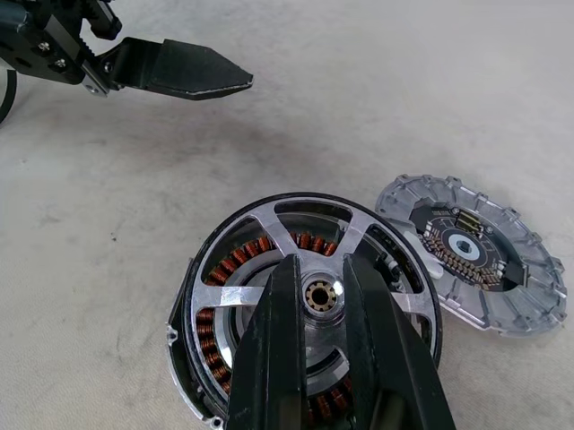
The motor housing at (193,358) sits 10.0 cm from the camera.
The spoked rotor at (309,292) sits 10.3 cm from the camera.
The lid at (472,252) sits 15.3 cm from the camera.
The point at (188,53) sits 16.8 cm from the camera.
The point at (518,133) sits 22.2 cm from the camera.
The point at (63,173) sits 18.7 cm from the camera.
